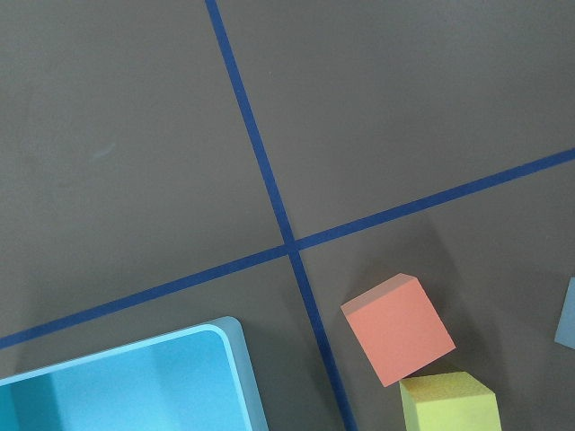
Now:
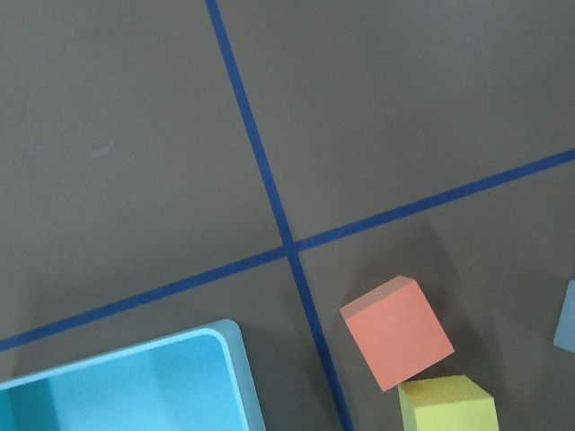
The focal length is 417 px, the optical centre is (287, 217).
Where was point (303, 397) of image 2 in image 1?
[304, 394]
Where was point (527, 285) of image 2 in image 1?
[528, 283]
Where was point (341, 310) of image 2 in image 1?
[342, 307]
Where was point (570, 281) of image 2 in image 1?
[571, 278]
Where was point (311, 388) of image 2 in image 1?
[312, 385]
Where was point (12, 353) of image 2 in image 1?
[14, 350]
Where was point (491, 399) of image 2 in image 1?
[493, 394]
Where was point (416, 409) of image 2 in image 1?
[417, 405]
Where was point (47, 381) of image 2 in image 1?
[48, 376]
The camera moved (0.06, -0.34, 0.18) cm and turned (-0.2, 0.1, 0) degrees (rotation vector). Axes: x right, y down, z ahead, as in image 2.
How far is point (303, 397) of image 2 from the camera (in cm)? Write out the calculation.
Same point in image 1: (304, 394)
Lens distortion: small
Without the rotation = (304, 394) rotated by (0.2, -0.1, 0) degrees = (303, 392)
Disparity in y = 392 - 397 = -5 px, too small to triangulate
Estimated depth ~ 37.8 cm
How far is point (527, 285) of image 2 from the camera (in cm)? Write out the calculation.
Same point in image 1: (528, 283)
Lens distortion: small
Without the rotation = (528, 283) rotated by (0.2, -0.1, 0) degrees = (527, 281)
Disparity in y = 281 - 285 = -4 px, too small to triangulate
Estimated depth ~ 37.5 cm
